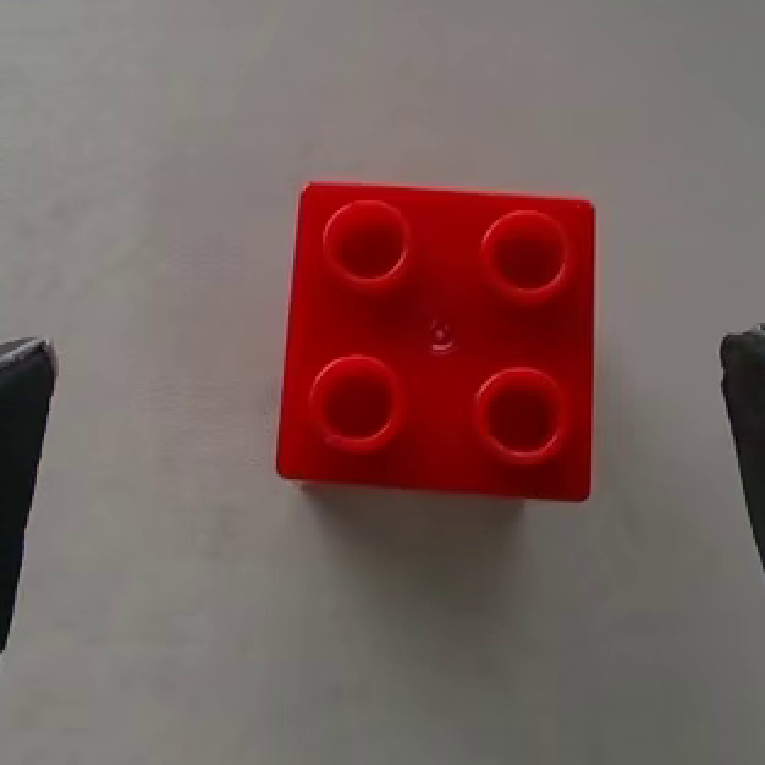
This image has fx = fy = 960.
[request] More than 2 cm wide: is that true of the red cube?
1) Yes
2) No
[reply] 1
